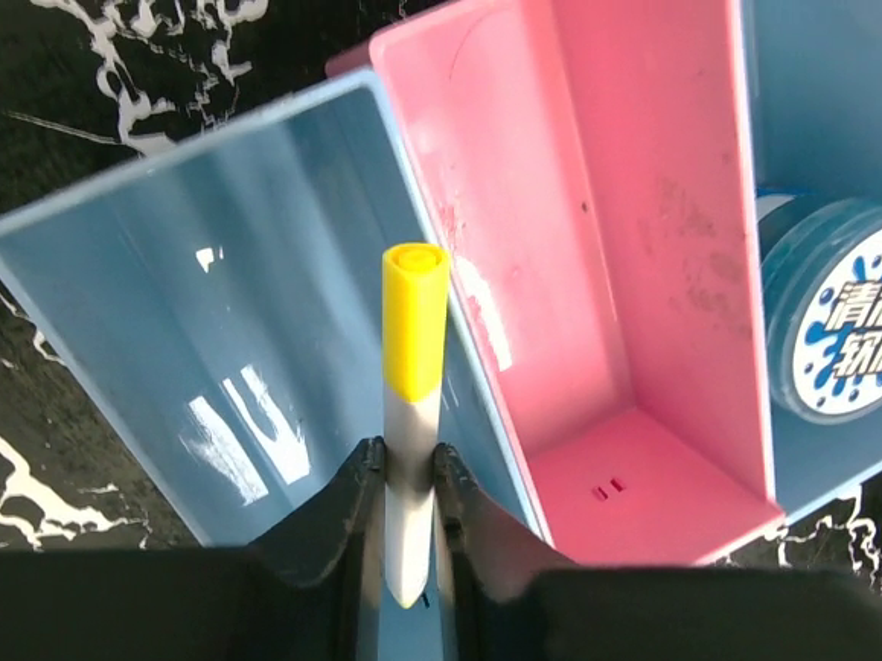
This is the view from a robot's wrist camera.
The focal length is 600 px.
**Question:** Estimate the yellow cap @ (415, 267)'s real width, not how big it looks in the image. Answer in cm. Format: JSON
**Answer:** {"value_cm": 1.2}

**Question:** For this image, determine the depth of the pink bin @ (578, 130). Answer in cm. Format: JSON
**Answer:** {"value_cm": 18.7}

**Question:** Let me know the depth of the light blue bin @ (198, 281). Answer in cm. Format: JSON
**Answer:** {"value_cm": 17.3}

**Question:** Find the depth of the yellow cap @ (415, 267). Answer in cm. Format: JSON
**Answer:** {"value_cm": 10.1}

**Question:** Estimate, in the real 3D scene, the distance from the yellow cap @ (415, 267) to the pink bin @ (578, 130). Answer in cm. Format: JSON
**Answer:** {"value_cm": 11.6}

